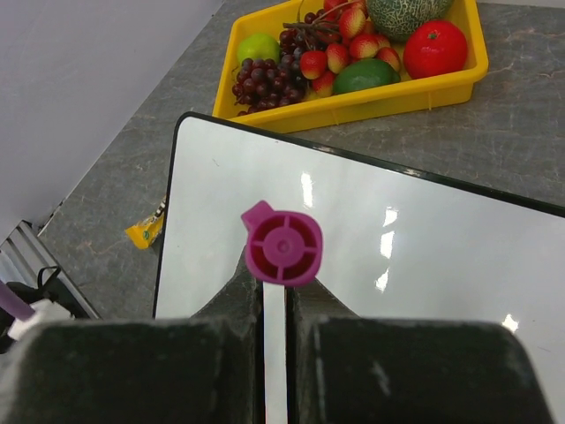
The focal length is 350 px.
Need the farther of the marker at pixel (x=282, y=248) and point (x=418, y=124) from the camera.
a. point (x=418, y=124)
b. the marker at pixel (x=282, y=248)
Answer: a
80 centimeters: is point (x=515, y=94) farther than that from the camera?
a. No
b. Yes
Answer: a
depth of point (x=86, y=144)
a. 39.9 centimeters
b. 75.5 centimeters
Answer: b
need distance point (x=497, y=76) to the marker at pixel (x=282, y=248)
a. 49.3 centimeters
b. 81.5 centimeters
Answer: a
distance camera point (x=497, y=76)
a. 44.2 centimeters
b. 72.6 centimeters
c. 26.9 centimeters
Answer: a
